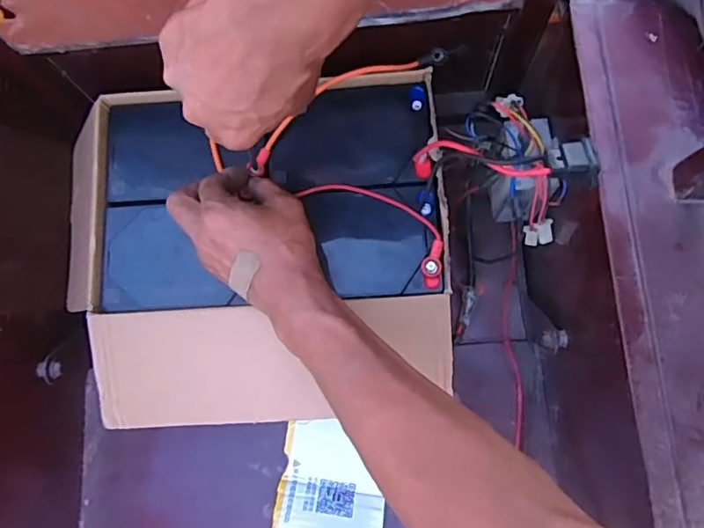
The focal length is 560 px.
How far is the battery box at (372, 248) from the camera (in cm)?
53.5
